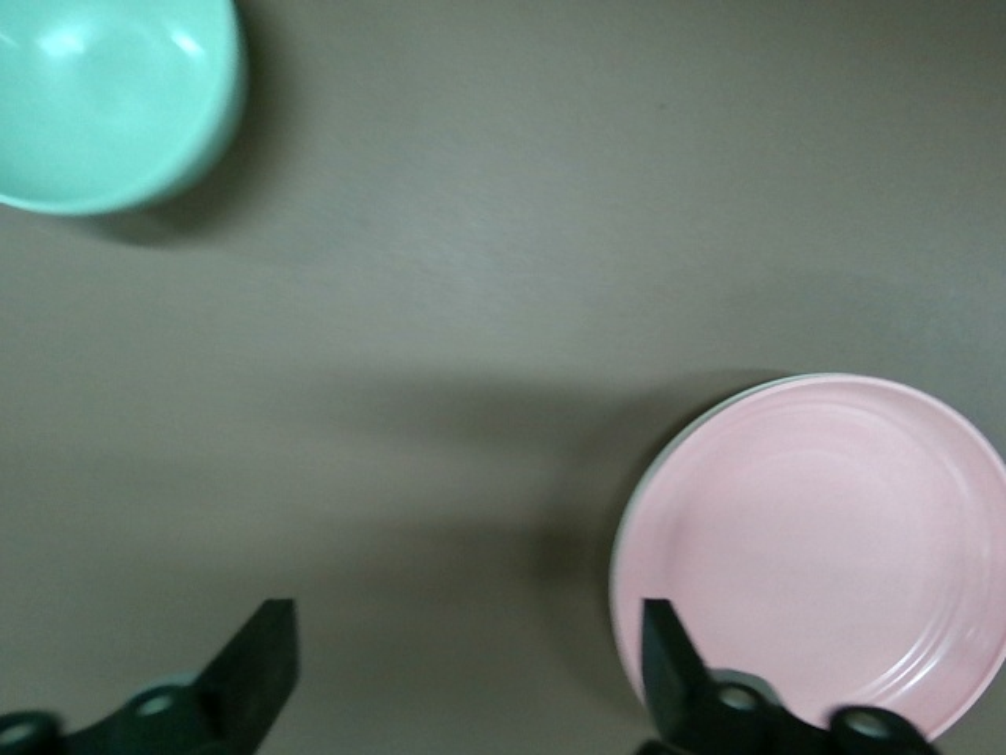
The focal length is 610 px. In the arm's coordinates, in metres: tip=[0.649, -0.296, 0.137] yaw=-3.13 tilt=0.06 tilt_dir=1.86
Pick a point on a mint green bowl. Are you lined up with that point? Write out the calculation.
Mint green bowl: at (102, 95)
Spot straight below the gripper: (482, 468)
Error right in the picture ≈ -0.164 m
Error up in the picture ≈ 0.177 m
Picture right, in the arm's axes = (cos(yaw), sin(yaw)) = (cos(-3.13), sin(-3.13)) = (-1.000, -0.012)
Picture up, in the arm's axes = (-sin(yaw), cos(yaw)) = (0.012, -1.000)
Move = error right × picture right + error up × picture up = -0.164 × (-1.000, -0.012) + 0.177 × (0.012, -1.000) = (0.166, -0.175) m
Target = tip + move = (0.649, -0.296) + (0.166, -0.175) = (0.815, -0.471) m
Distance to move = √(0.166² + (-0.175)²) = 0.241 m
Lined up (within 0.02 m)? 0.241 ≥ 0.02, so no
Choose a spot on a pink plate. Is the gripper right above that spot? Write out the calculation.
Pink plate: at (818, 551)
Spot straight below the gripper: (482, 468)
Error right in the picture ≈ 0.166 m
Error up in the picture ≈ -0.046 m
Picture right, in the arm's axes = (cos(yaw), sin(yaw)) = (cos(-3.13), sin(-3.13)) = (-1.000, -0.012)
Picture up, in the arm's axes = (-sin(yaw), cos(yaw)) = (0.012, -1.000)
Move = error right × picture right + error up × picture up = 0.166 × (-1.000, -0.012) + (-0.046) × (0.012, -1.000) = (-0.167, 0.044) m
Target = tip + move = (0.649, -0.296) + (-0.167, 0.044) = (0.482, -0.252) m
Distance to move = √((-0.167)² + 0.044²) = 0.173 m
Lined up (within 0.02 m)? 0.173 ≥ 0.02, so no
